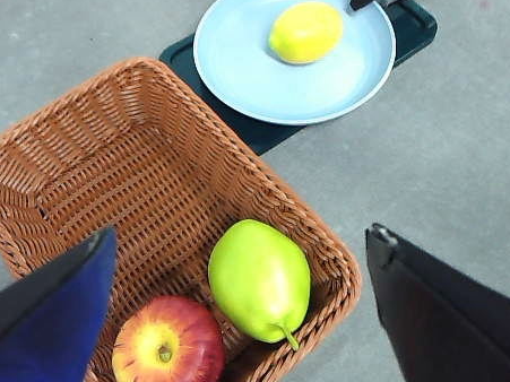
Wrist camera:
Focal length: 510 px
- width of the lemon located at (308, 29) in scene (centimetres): 6.9
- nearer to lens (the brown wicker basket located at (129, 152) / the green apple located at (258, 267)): green apple
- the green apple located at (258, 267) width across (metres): 0.073
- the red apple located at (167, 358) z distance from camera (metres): 0.324
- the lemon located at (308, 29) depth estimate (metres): 0.492
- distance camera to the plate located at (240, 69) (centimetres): 53.5
